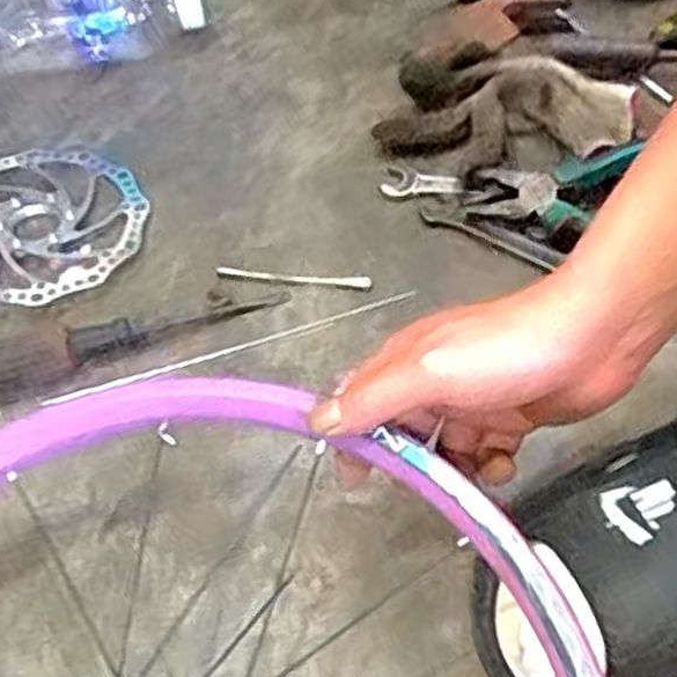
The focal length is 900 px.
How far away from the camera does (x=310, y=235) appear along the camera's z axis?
0.649 m

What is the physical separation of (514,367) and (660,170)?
9.8 cm

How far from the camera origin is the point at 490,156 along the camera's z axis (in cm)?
66.0

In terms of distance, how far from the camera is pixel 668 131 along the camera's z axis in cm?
36.2

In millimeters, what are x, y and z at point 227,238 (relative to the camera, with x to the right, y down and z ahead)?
(-77, -69, 645)

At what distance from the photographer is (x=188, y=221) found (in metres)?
0.660

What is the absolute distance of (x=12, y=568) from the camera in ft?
1.706

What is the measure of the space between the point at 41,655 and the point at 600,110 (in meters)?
0.513

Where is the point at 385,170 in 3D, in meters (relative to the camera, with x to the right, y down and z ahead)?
(0.035, -0.121, 0.660)

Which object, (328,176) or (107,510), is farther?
(328,176)

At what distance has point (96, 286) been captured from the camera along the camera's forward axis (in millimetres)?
621

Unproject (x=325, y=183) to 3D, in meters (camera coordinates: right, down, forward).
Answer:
(-0.009, -0.114, 0.676)

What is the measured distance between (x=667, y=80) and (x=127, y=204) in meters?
0.425

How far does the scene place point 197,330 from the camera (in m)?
0.599

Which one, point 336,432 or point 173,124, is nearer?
point 336,432

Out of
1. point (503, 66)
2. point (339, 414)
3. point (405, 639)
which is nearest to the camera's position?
point (339, 414)

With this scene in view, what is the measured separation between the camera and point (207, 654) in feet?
1.568

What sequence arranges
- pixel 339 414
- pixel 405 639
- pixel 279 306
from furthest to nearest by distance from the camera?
1. pixel 279 306
2. pixel 405 639
3. pixel 339 414

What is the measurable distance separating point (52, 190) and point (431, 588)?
402mm

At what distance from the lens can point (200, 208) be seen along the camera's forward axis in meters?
0.666

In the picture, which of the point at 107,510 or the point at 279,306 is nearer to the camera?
the point at 107,510

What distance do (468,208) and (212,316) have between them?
0.191 metres

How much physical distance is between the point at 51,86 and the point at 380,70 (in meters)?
0.262
